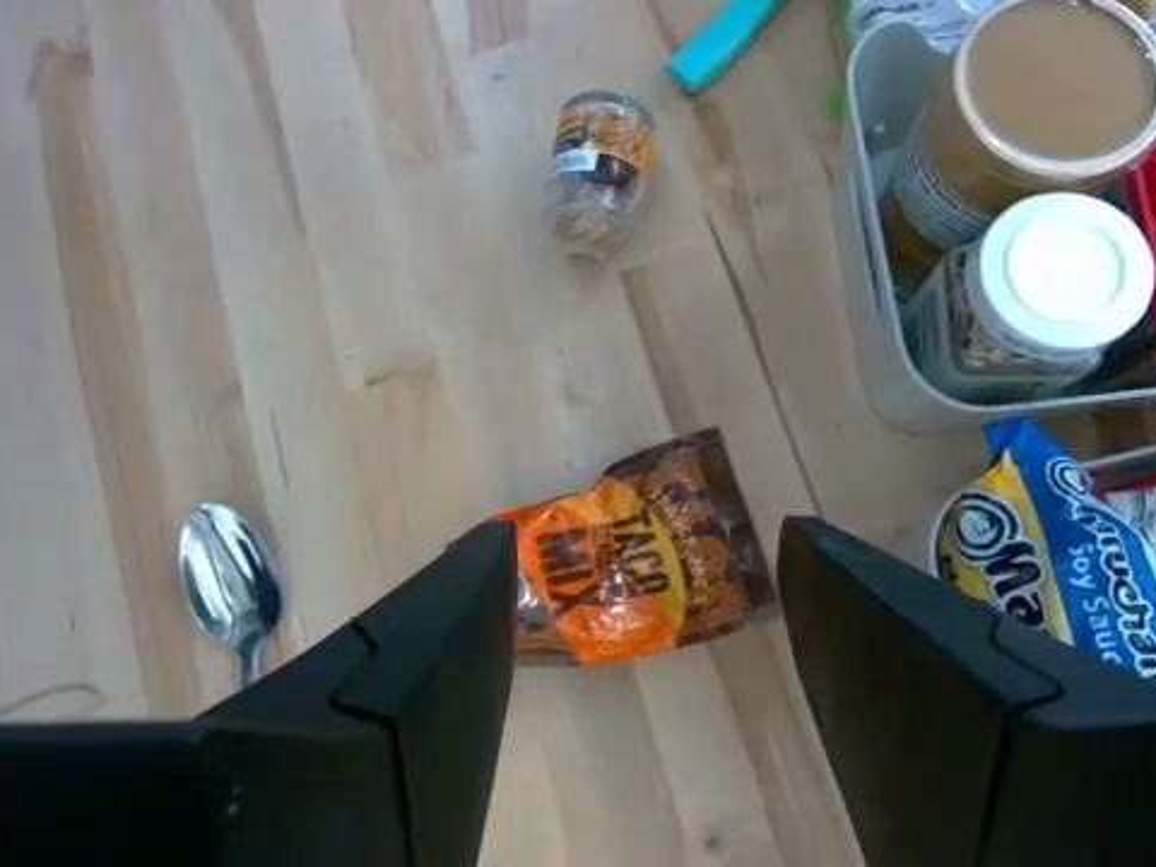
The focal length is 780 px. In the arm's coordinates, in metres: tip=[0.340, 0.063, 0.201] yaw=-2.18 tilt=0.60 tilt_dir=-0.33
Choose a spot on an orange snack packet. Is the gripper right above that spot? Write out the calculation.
Orange snack packet: at (632, 571)
Where the gripper would land: (713, 585)
Offset right in the image ≈ -0.031 m
Offset up in the image ≈ 0.005 m
Image right, in the arm's axes = (cos(yaw), sin(yaw)) = (cos(-2.18), sin(-2.18)) = (-0.572, -0.820)
Image up, in the arm's axes = (-sin(yaw), cos(yaw)) = (0.820, -0.572)
Move = offset right × image right + offset up × image up = -0.031 × (-0.572, -0.820) + 0.005 × (0.820, -0.572) = (0.022, 0.023) m
Goal = tip + move = (0.340, 0.063) + (0.022, 0.023) = (0.362, 0.086) m
Length of the move = √(0.022² + 0.023²) = 0.032 m
Lined up (within 0.02 m)? 0.032 ≥ 0.02, so no
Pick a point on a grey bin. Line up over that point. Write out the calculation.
Grey bin: at (882, 287)
Where the gripper would land: (713, 585)
Offset right in the image ≈ 0.058 m
Offset up in the image ≈ 0.089 m
Image right, in the arm's axes = (cos(yaw), sin(yaw)) = (cos(-2.18), sin(-2.18)) = (-0.572, -0.820)
Image up, in the arm's axes = (-sin(yaw), cos(yaw)) = (0.820, -0.572)
Move = offset right × image right + offset up × image up = 0.058 × (-0.572, -0.820) + 0.089 × (0.820, -0.572) = (0.040, -0.098) m
Goal = tip + move = (0.340, 0.063) + (0.040, -0.098) = (0.380, -0.035) m
Length of the move = √(0.040² + (-0.098)²) = 0.106 m
Already lined up (within 0.02 m)? 0.106 ≥ 0.02, so no
